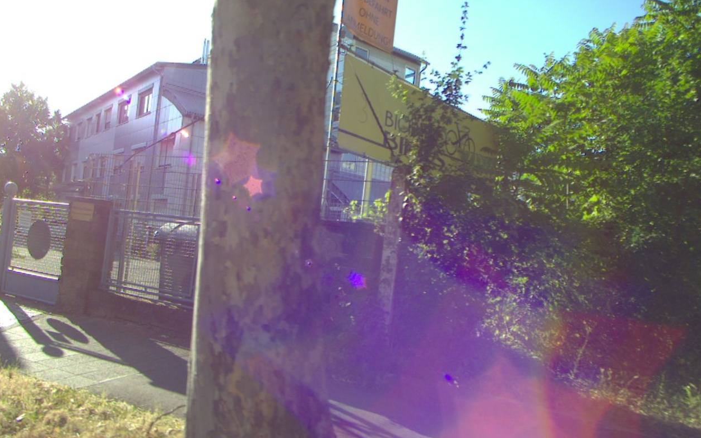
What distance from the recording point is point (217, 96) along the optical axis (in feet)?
7.89

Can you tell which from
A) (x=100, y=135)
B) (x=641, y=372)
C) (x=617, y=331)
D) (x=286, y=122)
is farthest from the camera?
(x=100, y=135)

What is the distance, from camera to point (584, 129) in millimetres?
6103

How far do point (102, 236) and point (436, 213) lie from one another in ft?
15.5

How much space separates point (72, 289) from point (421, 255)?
4899mm

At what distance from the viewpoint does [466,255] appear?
573cm

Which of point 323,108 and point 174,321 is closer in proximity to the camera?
point 323,108

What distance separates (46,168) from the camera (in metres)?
46.2

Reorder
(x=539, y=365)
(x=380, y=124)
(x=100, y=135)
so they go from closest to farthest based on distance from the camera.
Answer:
(x=380, y=124), (x=539, y=365), (x=100, y=135)

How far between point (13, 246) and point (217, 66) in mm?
7673

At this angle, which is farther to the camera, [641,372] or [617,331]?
[617,331]

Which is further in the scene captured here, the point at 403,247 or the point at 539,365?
the point at 539,365

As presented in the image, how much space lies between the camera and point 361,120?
6.61 meters

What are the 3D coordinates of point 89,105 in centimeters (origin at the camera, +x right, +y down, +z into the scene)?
(-2088, -884, 4234)

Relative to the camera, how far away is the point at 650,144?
919 cm

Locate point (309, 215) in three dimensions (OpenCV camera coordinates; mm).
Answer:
(-189, -13, 2459)

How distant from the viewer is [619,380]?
7598 mm

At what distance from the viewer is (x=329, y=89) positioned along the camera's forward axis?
254 cm

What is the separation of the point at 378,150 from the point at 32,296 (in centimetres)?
568

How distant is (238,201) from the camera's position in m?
2.37

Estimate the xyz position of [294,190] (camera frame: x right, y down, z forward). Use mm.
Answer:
(-247, -120, 2397)

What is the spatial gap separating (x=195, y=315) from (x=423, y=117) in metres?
3.41

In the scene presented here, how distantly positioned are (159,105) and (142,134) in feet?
9.73
